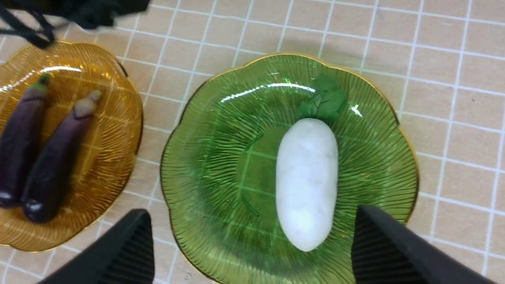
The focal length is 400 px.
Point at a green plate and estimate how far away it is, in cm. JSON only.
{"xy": [238, 118], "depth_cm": 44.9}
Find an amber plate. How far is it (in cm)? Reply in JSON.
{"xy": [84, 67], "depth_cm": 50.3}
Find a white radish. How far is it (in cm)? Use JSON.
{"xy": [306, 154], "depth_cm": 37.9}
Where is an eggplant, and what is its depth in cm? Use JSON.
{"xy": [52, 168], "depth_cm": 44.5}
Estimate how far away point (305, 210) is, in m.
0.370
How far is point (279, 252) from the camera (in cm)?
40.8
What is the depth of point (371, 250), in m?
0.102
